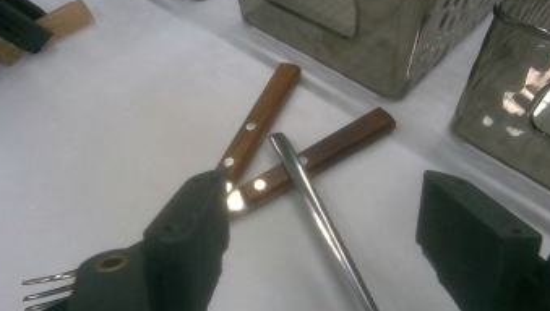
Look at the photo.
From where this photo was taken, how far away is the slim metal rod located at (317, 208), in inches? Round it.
7 inches
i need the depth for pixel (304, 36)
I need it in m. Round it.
0.24 metres
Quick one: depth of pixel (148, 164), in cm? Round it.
22 centimetres
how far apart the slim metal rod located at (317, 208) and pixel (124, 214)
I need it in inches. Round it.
4 inches
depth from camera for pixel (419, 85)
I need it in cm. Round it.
23 centimetres
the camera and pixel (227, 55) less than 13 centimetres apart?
no
